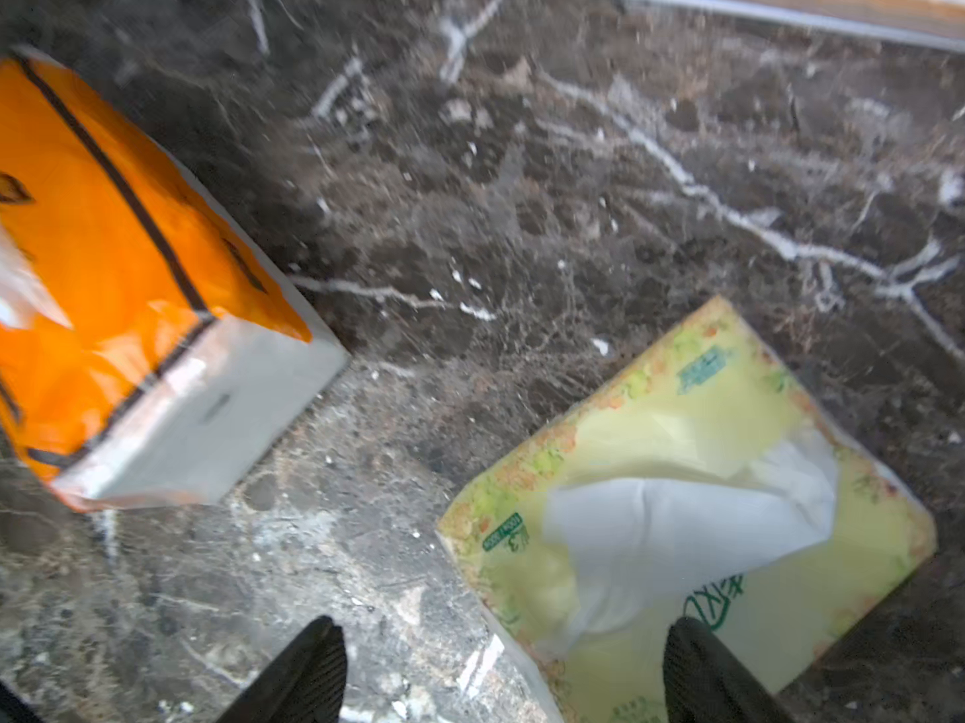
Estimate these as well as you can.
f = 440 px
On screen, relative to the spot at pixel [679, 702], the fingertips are higher.
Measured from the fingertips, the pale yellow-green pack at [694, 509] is 6.3 cm away.
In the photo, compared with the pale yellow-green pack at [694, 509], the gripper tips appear lower.
